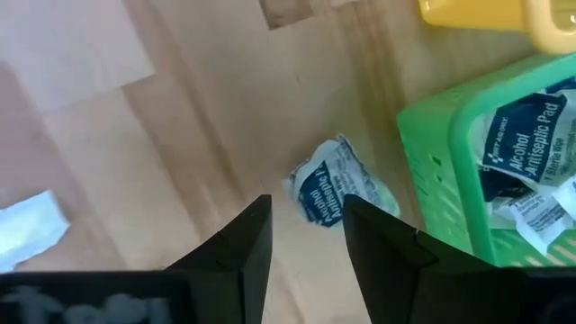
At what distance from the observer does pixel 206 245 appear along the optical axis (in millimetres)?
68

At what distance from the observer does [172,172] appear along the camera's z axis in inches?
4.42

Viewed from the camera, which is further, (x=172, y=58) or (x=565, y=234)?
(x=565, y=234)

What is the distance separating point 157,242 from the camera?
119mm

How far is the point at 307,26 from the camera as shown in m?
0.10

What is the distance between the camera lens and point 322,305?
0.445ft

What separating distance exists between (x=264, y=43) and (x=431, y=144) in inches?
2.59

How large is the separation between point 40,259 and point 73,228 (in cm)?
1.8

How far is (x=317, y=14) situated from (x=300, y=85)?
2.5 centimetres

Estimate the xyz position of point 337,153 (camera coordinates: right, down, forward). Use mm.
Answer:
(19, -3, 113)

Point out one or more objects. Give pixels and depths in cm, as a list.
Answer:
- small green bin (432, 166): 9.4 cm
- crumpled white-blue sachet (337, 191): 11.3 cm

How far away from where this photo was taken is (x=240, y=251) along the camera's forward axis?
2.55 inches

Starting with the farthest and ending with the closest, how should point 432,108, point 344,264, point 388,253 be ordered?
point 344,264
point 432,108
point 388,253

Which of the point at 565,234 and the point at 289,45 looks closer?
the point at 289,45

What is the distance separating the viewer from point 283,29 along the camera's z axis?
0.342 feet

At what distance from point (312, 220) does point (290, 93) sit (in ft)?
0.16

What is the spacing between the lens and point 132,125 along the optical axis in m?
0.11

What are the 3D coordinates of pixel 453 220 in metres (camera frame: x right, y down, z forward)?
(0.051, 0.018, 0.089)
